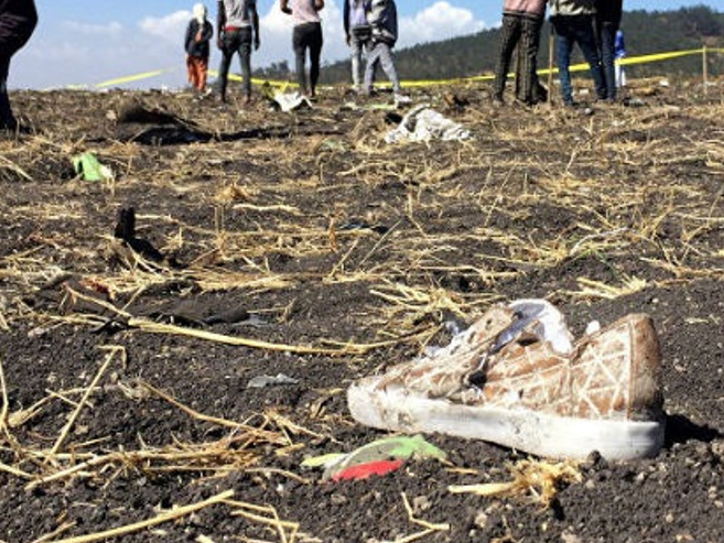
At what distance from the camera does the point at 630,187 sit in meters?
4.39

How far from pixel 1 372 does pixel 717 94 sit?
940 centimetres

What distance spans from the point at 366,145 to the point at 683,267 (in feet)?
11.4

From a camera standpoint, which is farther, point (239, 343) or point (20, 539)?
point (239, 343)

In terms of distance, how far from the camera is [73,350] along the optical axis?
2.57 metres

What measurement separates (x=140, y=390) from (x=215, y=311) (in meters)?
0.55

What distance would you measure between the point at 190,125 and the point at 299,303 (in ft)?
13.8

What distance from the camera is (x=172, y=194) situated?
4596 mm

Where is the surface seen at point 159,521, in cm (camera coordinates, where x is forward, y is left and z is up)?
(176, 35, -44)

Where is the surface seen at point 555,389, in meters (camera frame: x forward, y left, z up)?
(1.79, -0.37, -0.22)

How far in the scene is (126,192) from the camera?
4626 mm

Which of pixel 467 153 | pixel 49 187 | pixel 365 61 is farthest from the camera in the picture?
pixel 365 61

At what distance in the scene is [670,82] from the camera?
519 inches

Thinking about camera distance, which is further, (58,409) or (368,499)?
(58,409)

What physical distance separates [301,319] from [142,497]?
986mm

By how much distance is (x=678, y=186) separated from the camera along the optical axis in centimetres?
437

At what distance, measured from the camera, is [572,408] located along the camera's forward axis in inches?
68.5

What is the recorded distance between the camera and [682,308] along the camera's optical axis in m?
2.45

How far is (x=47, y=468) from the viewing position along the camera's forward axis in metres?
2.01

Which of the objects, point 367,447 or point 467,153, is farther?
point 467,153

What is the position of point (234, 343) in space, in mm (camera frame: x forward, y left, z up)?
(2560, 324, -184)

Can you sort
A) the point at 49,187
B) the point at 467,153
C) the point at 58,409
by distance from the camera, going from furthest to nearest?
the point at 467,153
the point at 49,187
the point at 58,409

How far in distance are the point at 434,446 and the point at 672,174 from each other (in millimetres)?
3316
